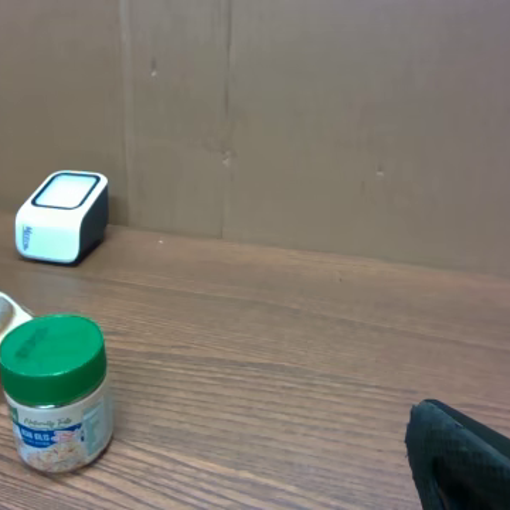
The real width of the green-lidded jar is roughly 61mm.
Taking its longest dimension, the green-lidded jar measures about 101mm.
